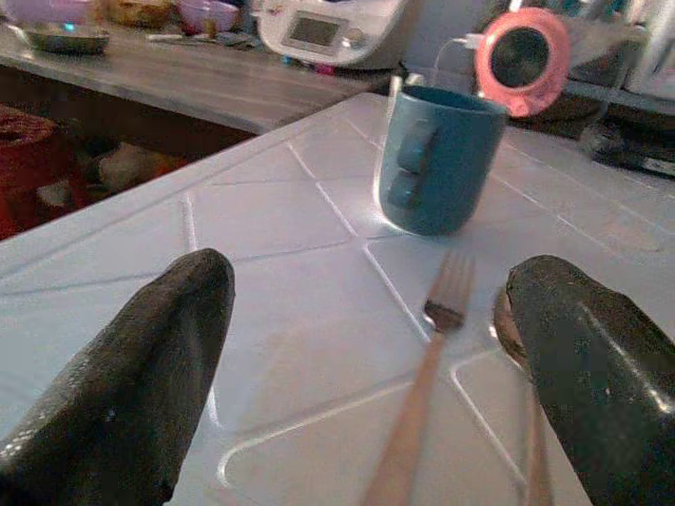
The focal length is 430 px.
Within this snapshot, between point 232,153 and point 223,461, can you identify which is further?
point 232,153

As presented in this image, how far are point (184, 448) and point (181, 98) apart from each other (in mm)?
509

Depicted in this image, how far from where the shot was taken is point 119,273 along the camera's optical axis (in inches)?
8.03

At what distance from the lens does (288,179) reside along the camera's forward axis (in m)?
0.340

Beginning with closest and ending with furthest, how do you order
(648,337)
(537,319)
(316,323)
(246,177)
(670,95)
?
(648,337) → (537,319) → (316,323) → (246,177) → (670,95)

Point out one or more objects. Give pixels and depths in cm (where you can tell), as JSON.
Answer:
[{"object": "fork", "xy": [427, 364], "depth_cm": 18.2}, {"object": "spoon", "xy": [508, 317]}]

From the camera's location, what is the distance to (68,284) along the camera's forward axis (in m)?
0.191

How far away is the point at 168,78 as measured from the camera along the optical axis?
586 millimetres

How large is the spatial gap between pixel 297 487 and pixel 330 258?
13.4 centimetres

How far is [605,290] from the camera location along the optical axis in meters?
0.078

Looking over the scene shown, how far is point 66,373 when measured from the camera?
5.8 cm

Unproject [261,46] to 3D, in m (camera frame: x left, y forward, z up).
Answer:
(0.171, 0.950, 0.447)

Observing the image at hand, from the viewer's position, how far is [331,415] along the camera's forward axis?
153 mm

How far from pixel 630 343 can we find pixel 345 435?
10.4 cm

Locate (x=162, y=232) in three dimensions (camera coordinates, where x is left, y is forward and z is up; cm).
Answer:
(9.9, 24.2, 0.8)

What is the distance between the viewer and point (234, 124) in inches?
19.26

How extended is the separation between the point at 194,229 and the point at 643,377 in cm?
23.1

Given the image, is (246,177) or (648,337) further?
(246,177)
